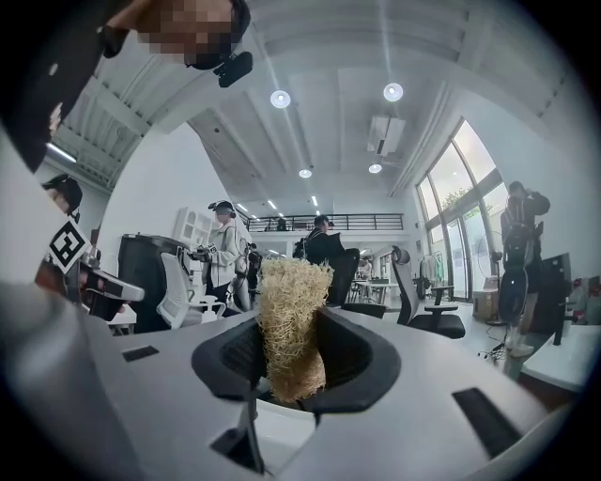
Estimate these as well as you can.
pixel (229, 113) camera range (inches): 124
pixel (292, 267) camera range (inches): 4
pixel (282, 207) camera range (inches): 251
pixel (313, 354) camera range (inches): 4
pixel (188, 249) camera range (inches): 55
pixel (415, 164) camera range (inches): 142
